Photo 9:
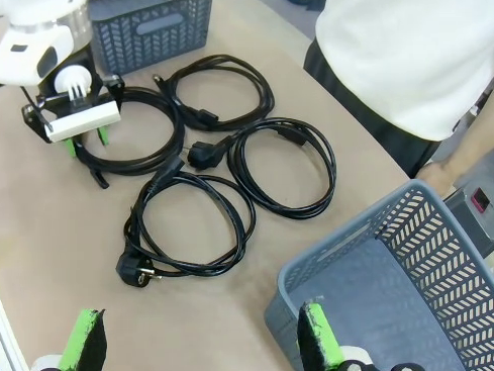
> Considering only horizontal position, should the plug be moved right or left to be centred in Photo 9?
right
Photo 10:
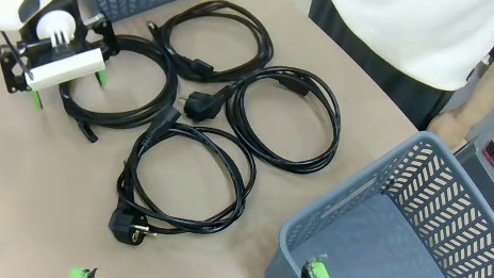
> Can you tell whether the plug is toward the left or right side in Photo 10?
left
